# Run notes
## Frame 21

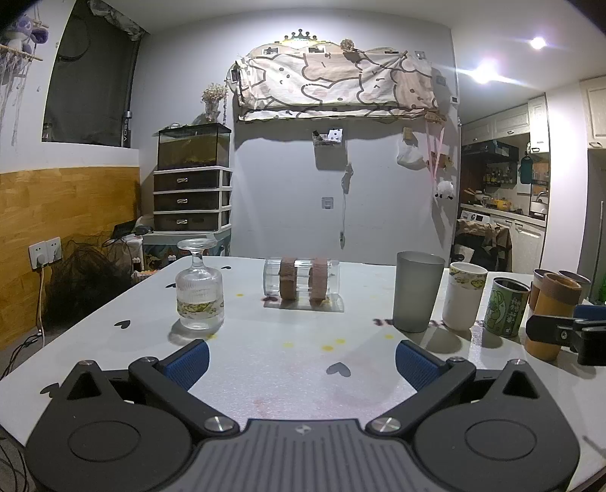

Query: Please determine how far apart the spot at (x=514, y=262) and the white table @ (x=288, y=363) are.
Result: 251.2 cm.
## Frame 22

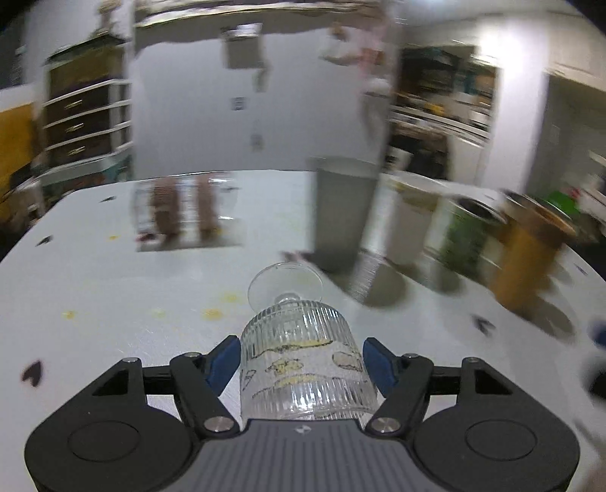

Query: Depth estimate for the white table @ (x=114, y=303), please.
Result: 24.0 cm.
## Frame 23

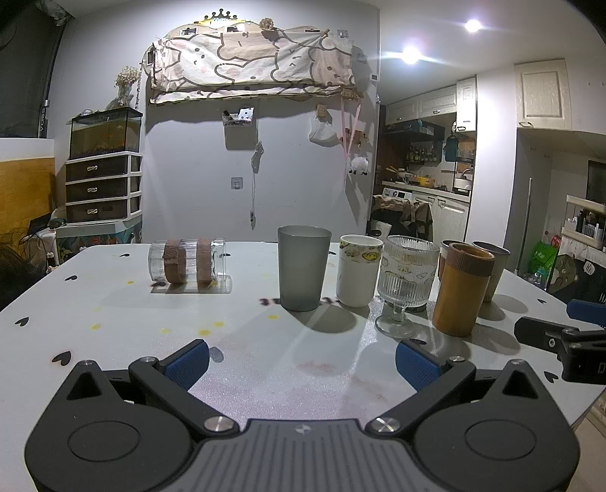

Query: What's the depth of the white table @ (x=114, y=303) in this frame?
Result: 37.4 cm.
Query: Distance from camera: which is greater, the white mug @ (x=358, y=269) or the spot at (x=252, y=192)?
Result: The spot at (x=252, y=192).
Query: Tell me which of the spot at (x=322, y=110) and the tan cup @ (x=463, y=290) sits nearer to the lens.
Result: The tan cup @ (x=463, y=290).
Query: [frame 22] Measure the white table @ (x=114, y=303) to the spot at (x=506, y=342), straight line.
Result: 40.6 cm.
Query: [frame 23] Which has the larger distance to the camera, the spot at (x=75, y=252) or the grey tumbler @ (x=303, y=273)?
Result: The spot at (x=75, y=252).
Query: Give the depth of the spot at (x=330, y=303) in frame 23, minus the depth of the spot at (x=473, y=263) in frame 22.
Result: 12.5 cm.
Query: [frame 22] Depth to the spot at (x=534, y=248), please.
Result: 22.5 cm.
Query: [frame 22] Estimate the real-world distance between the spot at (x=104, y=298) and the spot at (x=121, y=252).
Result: 8.9 cm.
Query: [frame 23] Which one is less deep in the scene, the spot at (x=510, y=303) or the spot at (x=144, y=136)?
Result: The spot at (x=510, y=303).
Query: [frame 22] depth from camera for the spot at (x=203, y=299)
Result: 25.9 cm.
